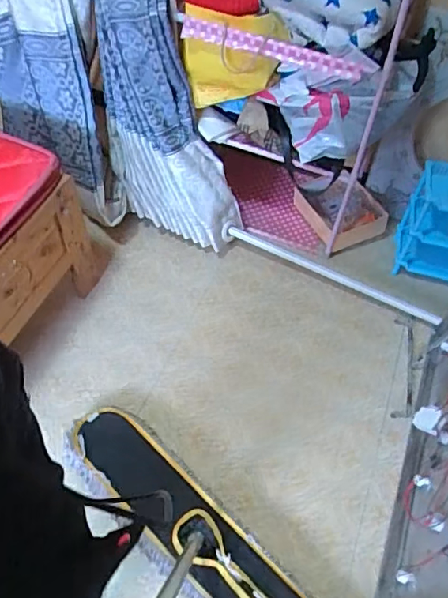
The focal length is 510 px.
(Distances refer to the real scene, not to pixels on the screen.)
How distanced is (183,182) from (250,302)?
398 mm

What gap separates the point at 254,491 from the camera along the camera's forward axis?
1.197 metres

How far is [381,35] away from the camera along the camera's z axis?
1.164m

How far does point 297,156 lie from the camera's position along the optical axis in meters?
1.384

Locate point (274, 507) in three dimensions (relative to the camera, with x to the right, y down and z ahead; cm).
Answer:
(11.7, 47.8, 118.3)

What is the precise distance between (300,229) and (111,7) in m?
0.841

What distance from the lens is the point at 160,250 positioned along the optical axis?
158.7cm

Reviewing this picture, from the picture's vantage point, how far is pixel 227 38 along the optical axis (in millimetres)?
1251

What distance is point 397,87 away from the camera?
128.9cm

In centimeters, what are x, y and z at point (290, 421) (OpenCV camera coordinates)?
(17.0, 31.2, 130.3)

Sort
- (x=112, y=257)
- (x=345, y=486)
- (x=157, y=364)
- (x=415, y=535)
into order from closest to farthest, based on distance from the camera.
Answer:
(x=415, y=535)
(x=345, y=486)
(x=157, y=364)
(x=112, y=257)

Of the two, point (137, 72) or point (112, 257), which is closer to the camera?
point (137, 72)

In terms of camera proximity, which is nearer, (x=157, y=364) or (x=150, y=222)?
(x=157, y=364)

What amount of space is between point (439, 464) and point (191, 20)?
1210 mm

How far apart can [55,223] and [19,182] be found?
0.131m

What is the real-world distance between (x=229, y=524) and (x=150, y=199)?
902mm

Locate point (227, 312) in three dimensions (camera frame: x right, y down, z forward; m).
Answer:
(0.012, 0.038, 1.476)

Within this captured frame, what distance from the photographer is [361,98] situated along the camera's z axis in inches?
49.28

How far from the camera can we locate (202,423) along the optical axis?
1282 millimetres

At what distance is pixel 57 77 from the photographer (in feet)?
4.315

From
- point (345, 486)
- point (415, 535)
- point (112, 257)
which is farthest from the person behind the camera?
point (112, 257)

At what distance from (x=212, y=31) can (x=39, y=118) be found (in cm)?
53.5

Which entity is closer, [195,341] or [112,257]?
[195,341]
